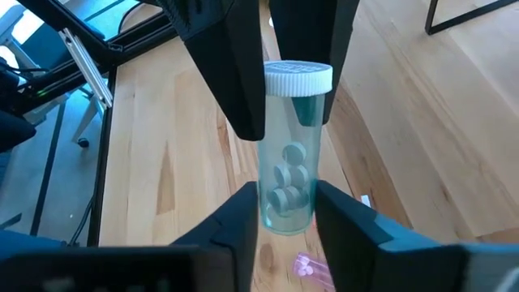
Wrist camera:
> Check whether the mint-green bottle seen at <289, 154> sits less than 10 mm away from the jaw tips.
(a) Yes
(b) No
b
